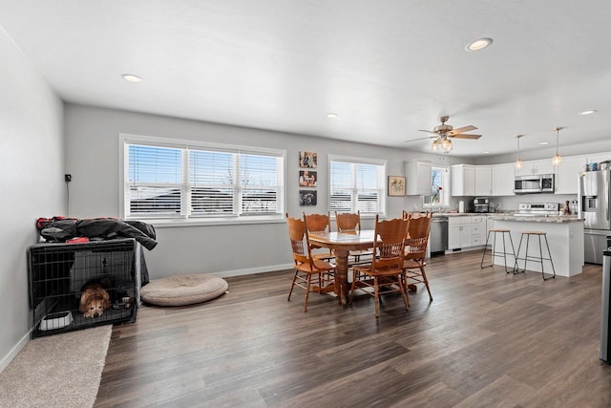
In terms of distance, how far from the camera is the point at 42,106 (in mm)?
2971

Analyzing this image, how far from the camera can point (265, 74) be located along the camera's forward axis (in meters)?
2.99

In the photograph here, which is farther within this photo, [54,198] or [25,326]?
[54,198]

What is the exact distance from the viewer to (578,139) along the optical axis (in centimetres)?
589

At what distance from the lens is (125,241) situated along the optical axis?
302cm

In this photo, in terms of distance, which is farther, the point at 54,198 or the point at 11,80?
the point at 54,198

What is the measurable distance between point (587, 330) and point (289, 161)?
4405 mm

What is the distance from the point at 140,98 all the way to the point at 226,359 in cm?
317

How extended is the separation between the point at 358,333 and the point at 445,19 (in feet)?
8.55

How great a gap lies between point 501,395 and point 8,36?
4316 millimetres

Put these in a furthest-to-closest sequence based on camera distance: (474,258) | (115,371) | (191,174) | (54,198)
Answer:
(474,258) > (191,174) > (54,198) > (115,371)

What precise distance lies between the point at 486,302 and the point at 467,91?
250 centimetres

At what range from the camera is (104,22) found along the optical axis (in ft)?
6.95

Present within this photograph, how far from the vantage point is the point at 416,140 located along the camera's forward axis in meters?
6.01

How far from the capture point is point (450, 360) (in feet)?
7.36

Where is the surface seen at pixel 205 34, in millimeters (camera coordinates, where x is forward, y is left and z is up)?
(2281, 769, 1302)

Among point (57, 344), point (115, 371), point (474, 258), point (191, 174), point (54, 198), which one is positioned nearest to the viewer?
point (115, 371)

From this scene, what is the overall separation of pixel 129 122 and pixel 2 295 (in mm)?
2656

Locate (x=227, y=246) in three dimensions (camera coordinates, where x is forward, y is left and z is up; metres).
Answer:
(4.79, 1.26, -0.68)

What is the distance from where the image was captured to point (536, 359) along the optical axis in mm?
2252

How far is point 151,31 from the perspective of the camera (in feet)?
7.29

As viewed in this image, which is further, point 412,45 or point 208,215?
point 208,215

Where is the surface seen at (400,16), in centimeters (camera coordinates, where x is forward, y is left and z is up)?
(205, -66, 130)
